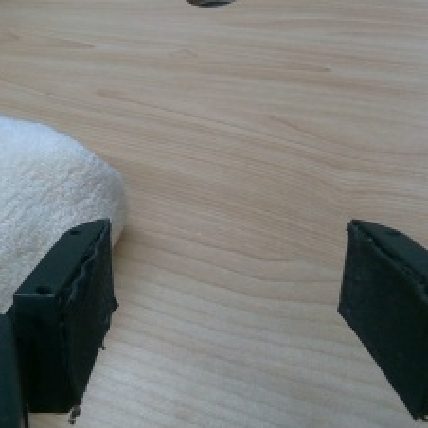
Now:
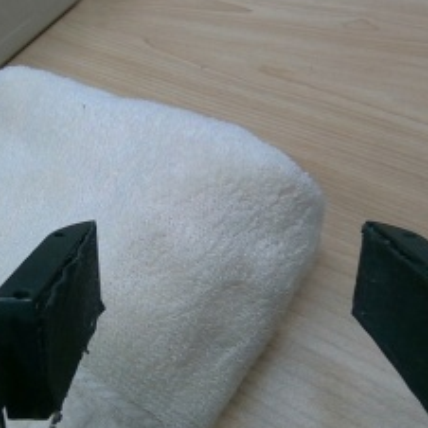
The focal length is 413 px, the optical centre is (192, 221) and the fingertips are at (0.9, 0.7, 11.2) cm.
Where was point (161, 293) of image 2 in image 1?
out of view
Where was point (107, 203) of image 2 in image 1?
out of view
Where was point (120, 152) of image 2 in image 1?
out of view
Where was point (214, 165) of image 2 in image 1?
[10, 152]
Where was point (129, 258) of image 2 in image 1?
out of view
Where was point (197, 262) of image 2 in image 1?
out of view
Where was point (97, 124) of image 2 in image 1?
out of view
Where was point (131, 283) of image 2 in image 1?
out of view
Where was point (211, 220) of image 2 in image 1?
[4, 196]
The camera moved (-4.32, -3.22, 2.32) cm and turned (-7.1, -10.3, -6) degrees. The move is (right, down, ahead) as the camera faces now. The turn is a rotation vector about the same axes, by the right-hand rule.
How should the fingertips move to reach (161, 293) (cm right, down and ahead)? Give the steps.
In image 1: out of view, so can't triangulate
Depth by eye ~ 11.9 cm
Right of the camera = (x - centre x) * depth / focal length = (161 - 192) * 11.9 / 413 = -0.9 cm
Down from the camera = (y - centre y) * depth / focal length = (293 - 221) * 11.9 / 413 = 2.1 cm
From the fingertips = (right, down, depth) - fingertips = (-0.9, 2.1, 11.9) - (0.9, 0.7, 11.2) = (-1.8, 1.4, 0.7) cm
Between the fingers? maybe
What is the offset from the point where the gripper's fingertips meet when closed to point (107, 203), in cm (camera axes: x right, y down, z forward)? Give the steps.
In image 1: out of view, so can't triangulate
Depth by eye ~ 14.1 cm
Right of the camera = (x - centre x) * depth / focal length = (107 - 192) * 14.1 / 413 = -2.9 cm
Down from the camera = (y - centre y) * depth / focal length = (203 - 221) * 14.1 / 413 = -0.6 cm
From the fingertips = (right, down, depth) - fingertips = (-2.9, -0.6, 14.1) - (0.9, 0.7, 11.2) = (-3.8, -1.3, 2.9) cm
Between the fingers? no
